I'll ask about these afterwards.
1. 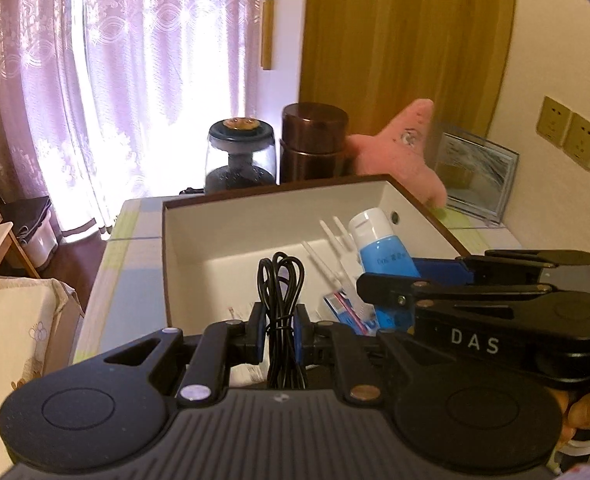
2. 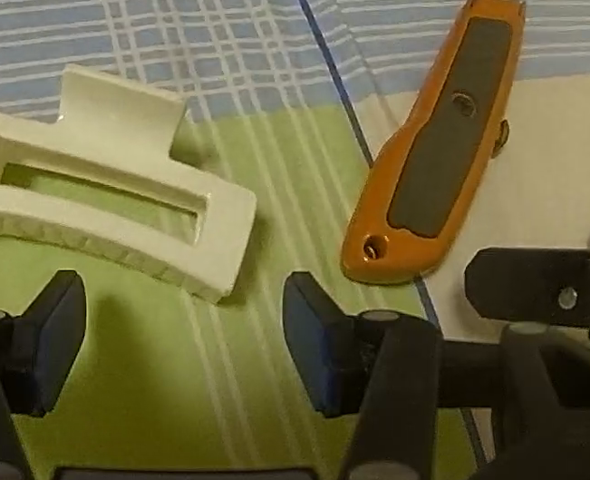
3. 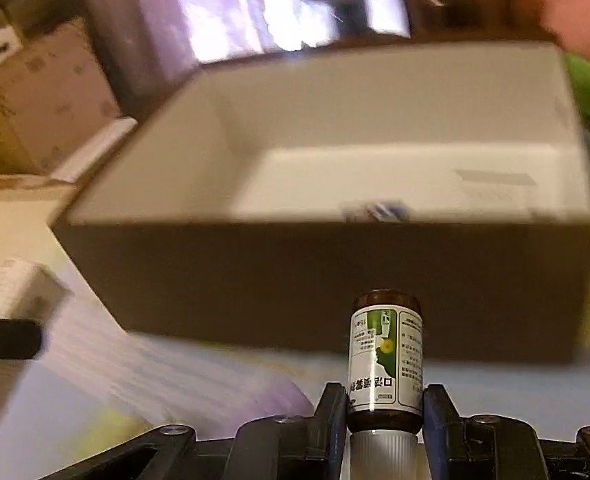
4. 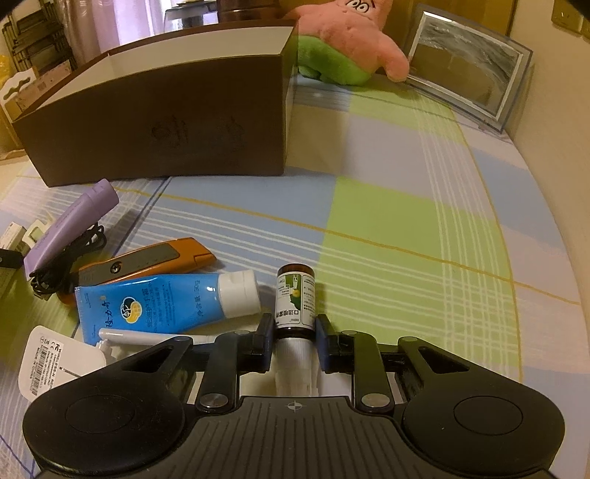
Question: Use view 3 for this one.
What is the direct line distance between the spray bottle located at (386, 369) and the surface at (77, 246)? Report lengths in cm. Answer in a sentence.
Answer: They're about 27.3 cm apart.

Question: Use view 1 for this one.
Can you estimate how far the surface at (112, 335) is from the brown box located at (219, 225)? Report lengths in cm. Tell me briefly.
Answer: Somewhere around 21.1 cm.

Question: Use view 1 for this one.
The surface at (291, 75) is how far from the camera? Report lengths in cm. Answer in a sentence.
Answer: That's 50.0 cm.

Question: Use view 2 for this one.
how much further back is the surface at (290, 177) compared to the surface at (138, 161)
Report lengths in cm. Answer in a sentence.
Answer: Depth difference is 4.2 cm.

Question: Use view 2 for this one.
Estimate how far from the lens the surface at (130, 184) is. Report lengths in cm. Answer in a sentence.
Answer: It's roughly 18.4 cm from the lens.

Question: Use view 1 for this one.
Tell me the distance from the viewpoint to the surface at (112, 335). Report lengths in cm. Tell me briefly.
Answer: 30.6 cm.

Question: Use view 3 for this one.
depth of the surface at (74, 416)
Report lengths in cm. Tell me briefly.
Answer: Around 35.2 cm.

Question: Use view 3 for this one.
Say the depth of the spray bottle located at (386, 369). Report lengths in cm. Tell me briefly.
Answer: Somewhere near 12.8 cm.

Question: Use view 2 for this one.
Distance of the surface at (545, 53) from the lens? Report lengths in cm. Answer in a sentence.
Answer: The camera is 27.9 cm from the surface at (545, 53).

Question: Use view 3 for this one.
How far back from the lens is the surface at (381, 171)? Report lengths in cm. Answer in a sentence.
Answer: That's 46.7 cm.

